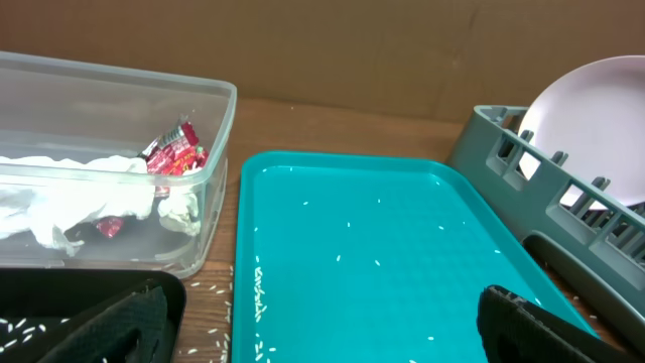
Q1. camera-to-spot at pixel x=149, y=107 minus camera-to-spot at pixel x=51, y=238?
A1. It's 0.105 meters deeper.

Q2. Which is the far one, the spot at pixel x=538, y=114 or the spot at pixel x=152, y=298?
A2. The spot at pixel x=538, y=114 lies farther out.

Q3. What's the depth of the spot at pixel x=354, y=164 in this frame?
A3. 0.449 meters.

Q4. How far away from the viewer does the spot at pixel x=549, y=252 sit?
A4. About 0.362 meters from the camera.

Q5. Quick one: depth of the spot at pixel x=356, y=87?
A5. Approximately 0.601 meters.

